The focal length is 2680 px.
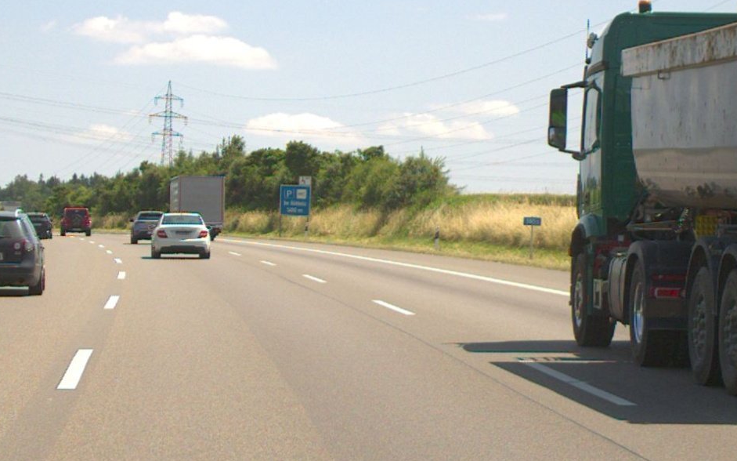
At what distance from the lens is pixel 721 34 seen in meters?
23.5

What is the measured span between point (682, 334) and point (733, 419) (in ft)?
18.5

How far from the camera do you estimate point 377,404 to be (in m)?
20.2

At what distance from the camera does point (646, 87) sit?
28.6 metres

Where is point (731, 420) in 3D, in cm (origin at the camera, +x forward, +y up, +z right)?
(1939, -135, 261)

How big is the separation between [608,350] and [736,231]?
3600 millimetres

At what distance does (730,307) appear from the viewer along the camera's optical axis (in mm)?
24571

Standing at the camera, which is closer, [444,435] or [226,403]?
[444,435]

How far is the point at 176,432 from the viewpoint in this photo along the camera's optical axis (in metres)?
17.7

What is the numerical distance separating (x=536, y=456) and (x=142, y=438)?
2.60 metres

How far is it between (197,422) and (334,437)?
4.77 feet

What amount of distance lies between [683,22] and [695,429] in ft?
35.4

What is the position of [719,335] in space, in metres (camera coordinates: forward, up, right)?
(24.96, -0.96, 3.24)

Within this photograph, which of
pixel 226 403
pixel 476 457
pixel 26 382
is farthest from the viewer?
pixel 26 382

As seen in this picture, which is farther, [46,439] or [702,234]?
[702,234]

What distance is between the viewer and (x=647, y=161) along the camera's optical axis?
28.5 meters

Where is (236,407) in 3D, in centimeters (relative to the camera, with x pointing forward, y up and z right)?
(1985, -130, -98)

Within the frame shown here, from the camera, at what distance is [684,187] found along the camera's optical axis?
1129 inches

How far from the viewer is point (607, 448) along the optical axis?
55.7 ft

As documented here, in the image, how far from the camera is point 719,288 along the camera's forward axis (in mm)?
24669

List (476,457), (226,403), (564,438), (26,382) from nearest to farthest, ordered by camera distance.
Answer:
(476,457)
(564,438)
(226,403)
(26,382)

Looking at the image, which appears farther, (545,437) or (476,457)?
(545,437)

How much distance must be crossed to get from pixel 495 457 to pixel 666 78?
42.5ft
